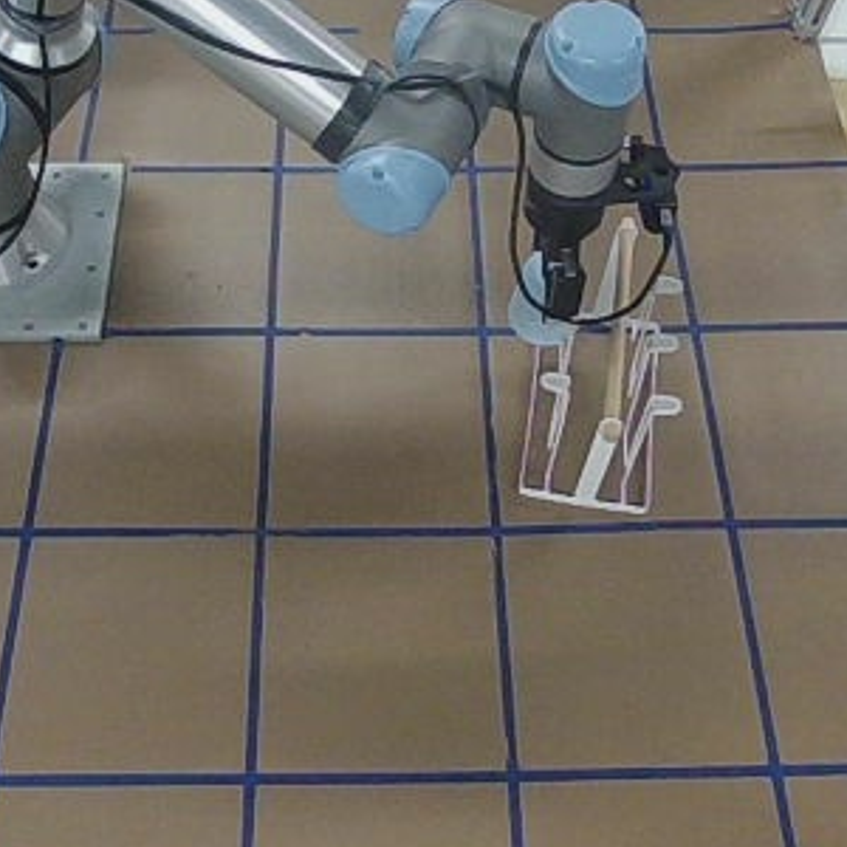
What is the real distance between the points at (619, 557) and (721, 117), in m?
0.625
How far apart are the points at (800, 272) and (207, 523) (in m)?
0.737
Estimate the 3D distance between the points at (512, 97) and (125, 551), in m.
0.584
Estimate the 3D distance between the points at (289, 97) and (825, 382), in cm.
71.2
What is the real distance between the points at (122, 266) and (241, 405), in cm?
24.0
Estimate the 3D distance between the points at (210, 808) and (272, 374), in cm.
45.0
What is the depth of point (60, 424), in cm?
112.4
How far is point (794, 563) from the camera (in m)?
1.038
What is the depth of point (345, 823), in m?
0.926
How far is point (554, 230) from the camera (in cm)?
93.0
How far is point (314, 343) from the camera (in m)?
1.173
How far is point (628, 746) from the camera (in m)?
0.954
